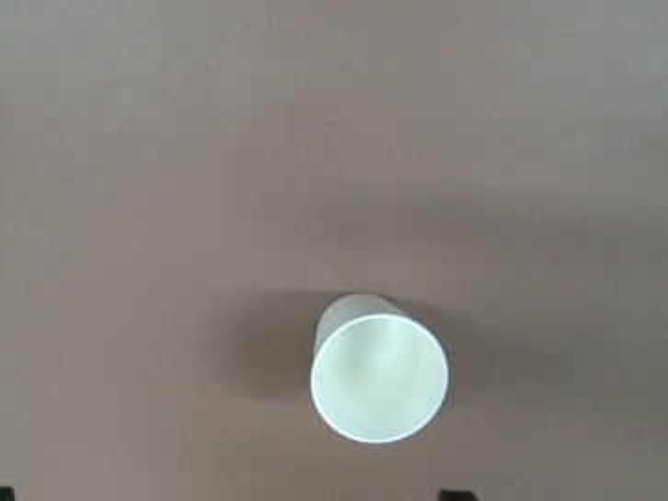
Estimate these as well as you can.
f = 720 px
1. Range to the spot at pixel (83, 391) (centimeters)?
47.4 centimeters.
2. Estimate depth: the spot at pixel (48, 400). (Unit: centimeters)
47.2 centimeters.
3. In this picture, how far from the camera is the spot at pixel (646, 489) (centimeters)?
52.9 centimeters.
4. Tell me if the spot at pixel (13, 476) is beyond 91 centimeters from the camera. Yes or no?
No.
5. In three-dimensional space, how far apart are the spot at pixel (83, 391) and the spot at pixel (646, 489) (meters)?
0.406 meters.
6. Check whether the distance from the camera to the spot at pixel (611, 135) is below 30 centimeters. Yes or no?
No.
